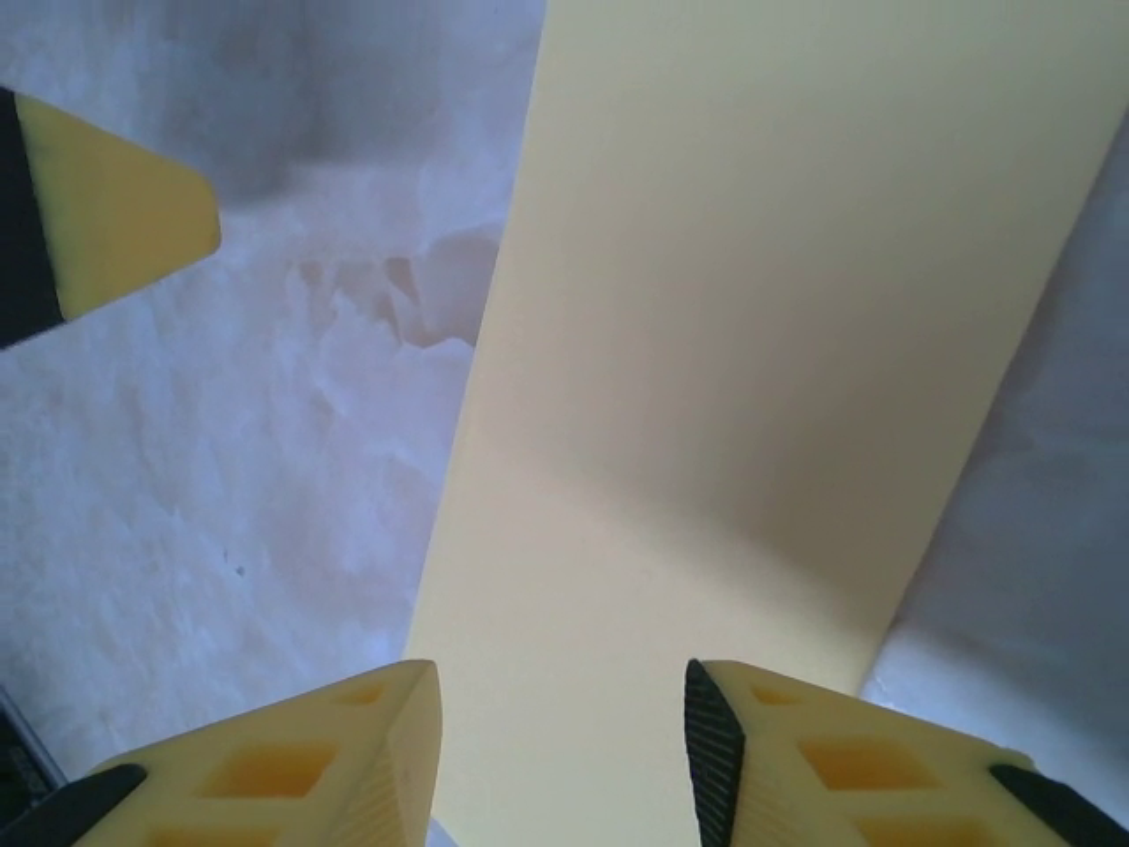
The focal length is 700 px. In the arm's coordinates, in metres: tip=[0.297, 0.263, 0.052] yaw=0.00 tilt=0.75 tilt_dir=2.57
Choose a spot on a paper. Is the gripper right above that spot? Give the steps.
Paper: pixel (794, 212)
Spot straight below the gripper: (706, 614)
Error right in the picture ≈ 0.015 m
Error up in the picture ≈ 0.068 m
Picture right, in the arm's axes = (cos(yaw), sin(yaw)) = (cos(0.00), sin(0.00)) = (1.000, 0.000)
Picture up, in the arm's axes = (-sin(yaw), cos(yaw)) = (0.000, 1.000)
Move = error right × picture right + error up × picture up = 0.015 × (1.000, 0.000) + 0.068 × (0.000, 1.000) = (0.015, 0.068) m
Goal = tip + move = (0.297, 0.263) + (0.015, 0.068) = (0.312, 0.331) m
Distance to move = √(0.015² + 0.068²) = 0.070 m
Lined up (within 0.02 m)? 0.070 ≥ 0.02, so no
